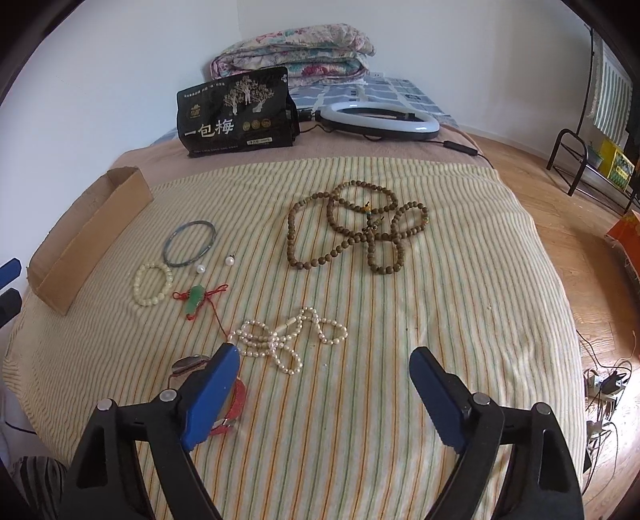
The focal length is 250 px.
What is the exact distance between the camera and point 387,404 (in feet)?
0.471

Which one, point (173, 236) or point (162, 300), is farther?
point (173, 236)

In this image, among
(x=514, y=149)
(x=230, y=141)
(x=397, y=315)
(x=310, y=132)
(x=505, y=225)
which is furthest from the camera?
(x=514, y=149)

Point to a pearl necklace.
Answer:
[279, 336]

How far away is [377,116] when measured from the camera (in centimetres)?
46.1

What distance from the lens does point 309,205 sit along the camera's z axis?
0.266m

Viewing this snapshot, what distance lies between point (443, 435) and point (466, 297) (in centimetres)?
15.0

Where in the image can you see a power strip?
(600,381)

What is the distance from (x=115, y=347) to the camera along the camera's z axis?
0.175 m

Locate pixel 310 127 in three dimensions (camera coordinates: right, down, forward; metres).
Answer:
(-0.022, -0.309, 0.435)

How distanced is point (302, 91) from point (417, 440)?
106.9 cm

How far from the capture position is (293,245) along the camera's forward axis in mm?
230

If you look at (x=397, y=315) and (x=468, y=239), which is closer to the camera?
(x=397, y=315)

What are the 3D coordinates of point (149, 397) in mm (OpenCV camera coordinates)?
(-142, 98, 149)

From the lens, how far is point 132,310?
0.646 feet

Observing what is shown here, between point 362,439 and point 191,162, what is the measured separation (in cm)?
51.1

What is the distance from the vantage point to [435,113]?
0.556 m

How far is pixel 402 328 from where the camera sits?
0.176 m

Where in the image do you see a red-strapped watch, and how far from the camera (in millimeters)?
[237,396], 150 millimeters

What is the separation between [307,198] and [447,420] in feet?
0.822
